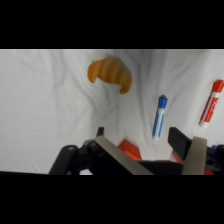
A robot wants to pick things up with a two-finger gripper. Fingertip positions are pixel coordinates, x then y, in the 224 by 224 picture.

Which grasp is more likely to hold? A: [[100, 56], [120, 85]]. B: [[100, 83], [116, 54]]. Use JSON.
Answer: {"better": "B", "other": "finger_hits_object"}

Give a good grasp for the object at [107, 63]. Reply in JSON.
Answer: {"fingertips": [[106, 87], [118, 54]]}

